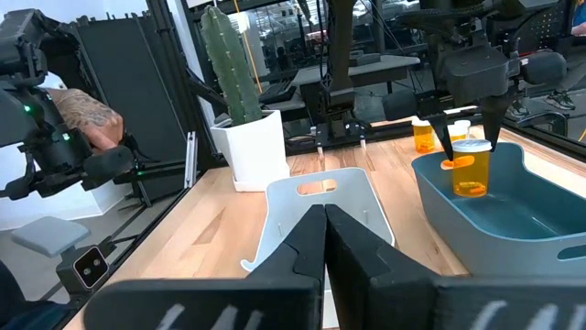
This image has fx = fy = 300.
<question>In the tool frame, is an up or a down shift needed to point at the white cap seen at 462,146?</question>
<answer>Down.</answer>
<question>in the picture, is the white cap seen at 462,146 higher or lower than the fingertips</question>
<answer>Higher.</answer>
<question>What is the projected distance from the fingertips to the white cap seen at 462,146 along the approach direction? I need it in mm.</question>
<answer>266 millimetres.</answer>
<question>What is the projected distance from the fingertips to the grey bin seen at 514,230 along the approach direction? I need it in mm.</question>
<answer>204 millimetres.</answer>
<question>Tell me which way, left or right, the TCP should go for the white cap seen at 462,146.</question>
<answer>Right.</answer>
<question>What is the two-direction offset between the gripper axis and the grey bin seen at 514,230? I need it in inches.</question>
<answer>9 inches to the right; 5 inches down.</answer>
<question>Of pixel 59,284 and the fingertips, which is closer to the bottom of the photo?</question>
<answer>Pixel 59,284.</answer>
